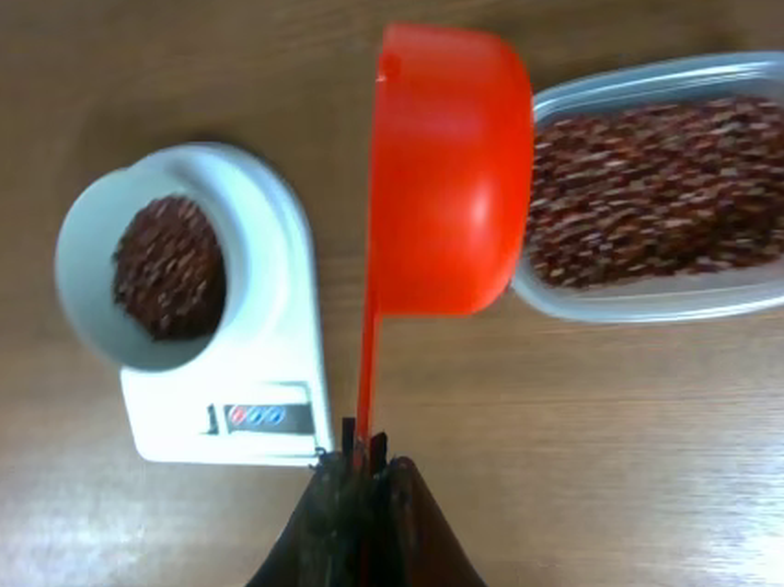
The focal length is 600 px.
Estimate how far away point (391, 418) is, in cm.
40.7
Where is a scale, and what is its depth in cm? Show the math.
Position in the image: (225, 392)
Edges: (172, 147), (205, 462)
Span in the image = sqrt((205 - 172)**2 + (462 - 147)**2) = 317 px
Real span ~ 22.4 cm
Distance = focal length * real span / span in the image = 600 * 22.4 / 317 = 42.4 cm
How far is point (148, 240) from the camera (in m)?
0.39
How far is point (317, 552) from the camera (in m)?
0.06
